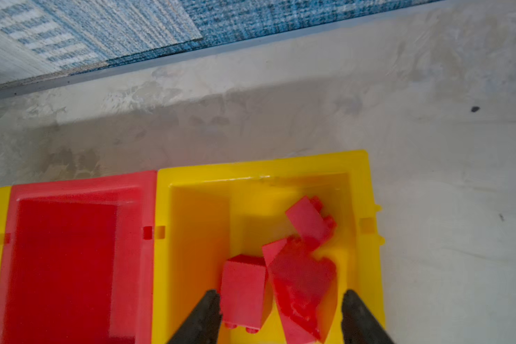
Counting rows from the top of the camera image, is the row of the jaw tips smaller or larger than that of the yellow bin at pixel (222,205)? larger
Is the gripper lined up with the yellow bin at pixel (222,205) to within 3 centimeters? no
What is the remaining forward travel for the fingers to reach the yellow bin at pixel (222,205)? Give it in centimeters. 9.7
